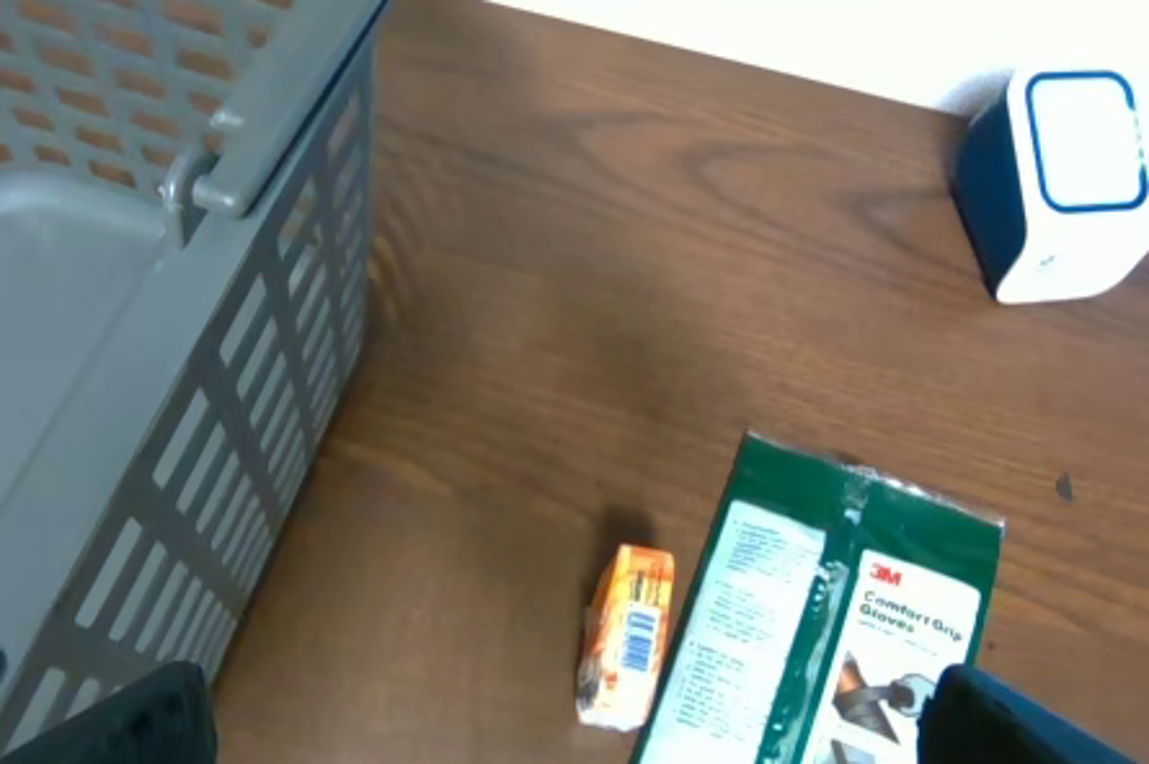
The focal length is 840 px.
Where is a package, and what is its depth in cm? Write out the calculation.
Position in the image: (626, 636)
Edge pixels: (612, 725), (640, 547)
Size in the image = √((640 − 612)² + (725 − 547)²) = 180 px
Actual size ≈ 7.7 cm
Depth = focal length × actual size / size in the image = 840 × 7.7 / 180 = 35.9 cm
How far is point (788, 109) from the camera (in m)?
0.567
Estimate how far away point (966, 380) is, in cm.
49.4
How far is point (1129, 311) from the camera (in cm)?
52.9
